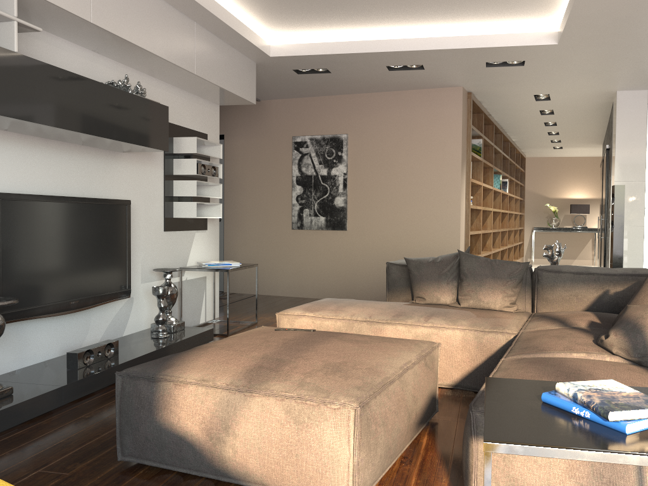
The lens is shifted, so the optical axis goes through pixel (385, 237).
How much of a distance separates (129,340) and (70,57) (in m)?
1.93

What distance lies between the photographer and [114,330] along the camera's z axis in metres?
4.01

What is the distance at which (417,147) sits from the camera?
644cm

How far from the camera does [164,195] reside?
180 inches

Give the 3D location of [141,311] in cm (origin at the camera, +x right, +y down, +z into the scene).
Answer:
(-189, 57, 431)

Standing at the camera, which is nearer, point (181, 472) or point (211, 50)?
point (181, 472)

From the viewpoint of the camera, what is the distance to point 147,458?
2.15m

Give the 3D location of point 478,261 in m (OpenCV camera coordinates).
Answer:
(0.61, 0.16, 3.69)

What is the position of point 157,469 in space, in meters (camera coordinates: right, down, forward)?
(-0.90, 0.91, 2.19)

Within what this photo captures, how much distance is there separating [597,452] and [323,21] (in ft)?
14.6

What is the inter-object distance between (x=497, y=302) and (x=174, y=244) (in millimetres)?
2801

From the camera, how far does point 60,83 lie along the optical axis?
2.96 m

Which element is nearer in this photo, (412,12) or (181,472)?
(181,472)

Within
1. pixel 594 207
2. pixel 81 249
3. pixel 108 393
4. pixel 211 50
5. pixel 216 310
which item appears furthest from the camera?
pixel 594 207

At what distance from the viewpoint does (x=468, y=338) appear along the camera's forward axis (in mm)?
3161

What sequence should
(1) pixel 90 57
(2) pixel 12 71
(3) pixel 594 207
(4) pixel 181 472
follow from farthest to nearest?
(3) pixel 594 207, (1) pixel 90 57, (2) pixel 12 71, (4) pixel 181 472

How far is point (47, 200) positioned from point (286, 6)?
2.36 m

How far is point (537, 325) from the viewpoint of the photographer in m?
3.15

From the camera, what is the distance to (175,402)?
81.9 inches

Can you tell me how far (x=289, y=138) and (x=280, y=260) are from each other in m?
1.54

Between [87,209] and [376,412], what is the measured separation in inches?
100

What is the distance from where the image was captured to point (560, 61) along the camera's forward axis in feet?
17.1

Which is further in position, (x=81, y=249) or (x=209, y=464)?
(x=81, y=249)
